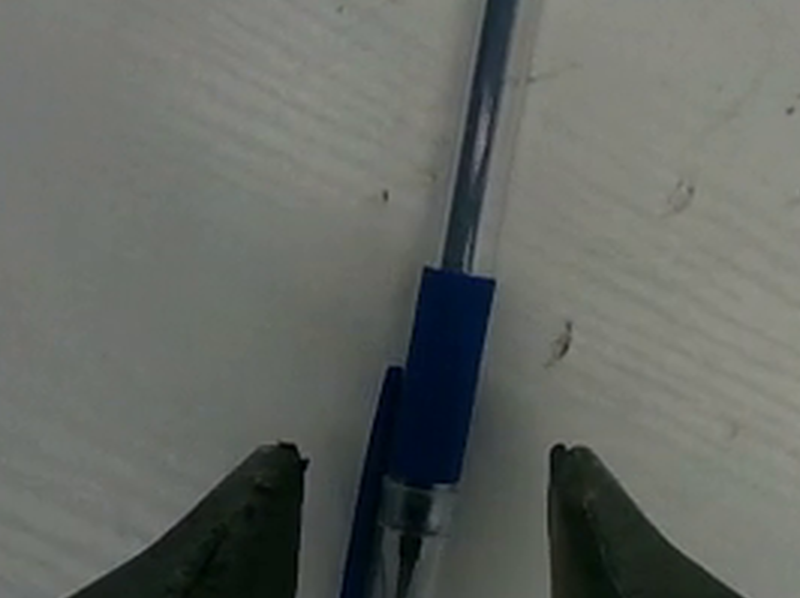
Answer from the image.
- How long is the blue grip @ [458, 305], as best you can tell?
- Somewhere around 1.1 inches.
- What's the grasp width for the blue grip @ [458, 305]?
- I'd put it at 0.4 inches.
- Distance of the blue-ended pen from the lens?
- 6.3 inches or so.
